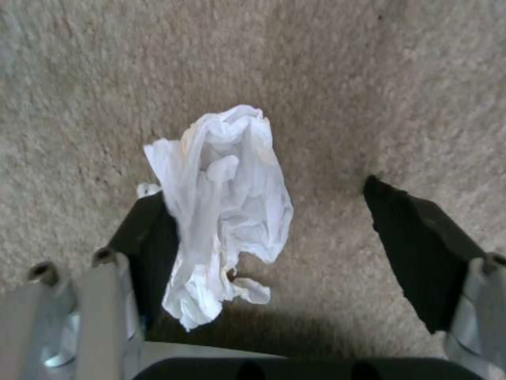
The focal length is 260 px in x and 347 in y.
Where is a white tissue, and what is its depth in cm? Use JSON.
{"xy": [220, 176], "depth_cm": 11.3}
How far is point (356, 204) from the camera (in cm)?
12.6
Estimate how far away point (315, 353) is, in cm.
18.9
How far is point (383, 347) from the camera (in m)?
0.18
